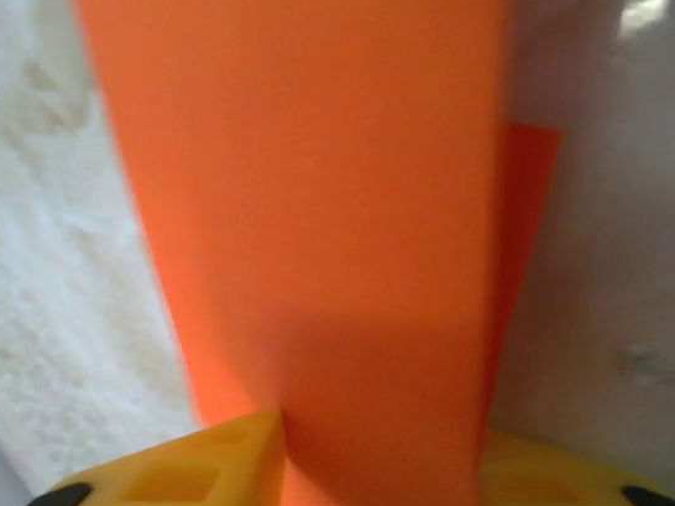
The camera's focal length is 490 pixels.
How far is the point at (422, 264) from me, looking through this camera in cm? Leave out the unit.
6.1
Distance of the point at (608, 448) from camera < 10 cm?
yes
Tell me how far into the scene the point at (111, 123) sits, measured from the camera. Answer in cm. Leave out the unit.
9.8
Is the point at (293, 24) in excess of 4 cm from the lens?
yes
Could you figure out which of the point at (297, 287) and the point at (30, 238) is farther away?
point at (30, 238)
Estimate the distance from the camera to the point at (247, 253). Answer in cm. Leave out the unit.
8.1
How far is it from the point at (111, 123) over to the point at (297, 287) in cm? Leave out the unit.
5.4
